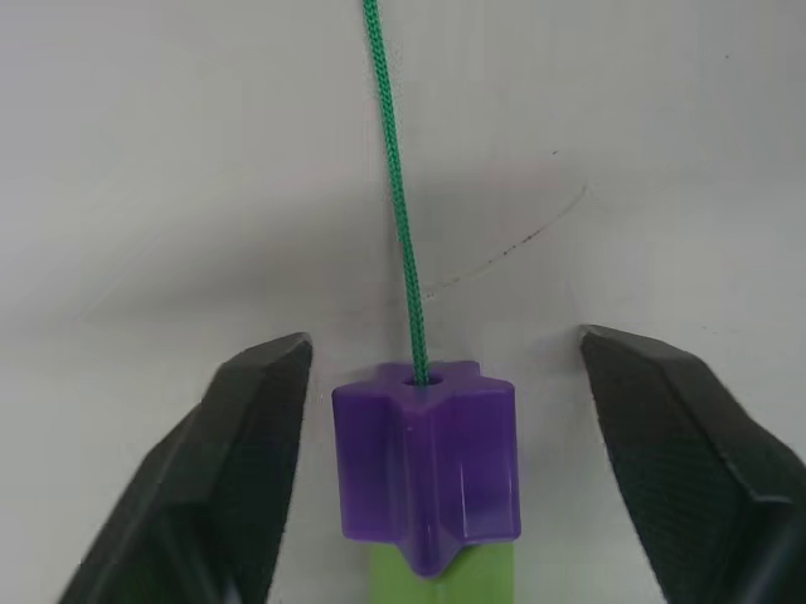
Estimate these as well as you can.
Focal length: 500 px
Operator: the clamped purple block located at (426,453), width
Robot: About 0.032 m.
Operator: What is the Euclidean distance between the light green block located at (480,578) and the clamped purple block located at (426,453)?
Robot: About 0.032 m.
